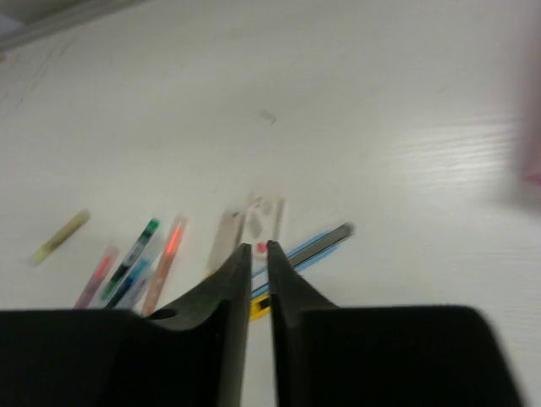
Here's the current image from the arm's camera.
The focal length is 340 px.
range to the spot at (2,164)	19.1 inches
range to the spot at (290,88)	12.2 inches
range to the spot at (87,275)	15.5 inches
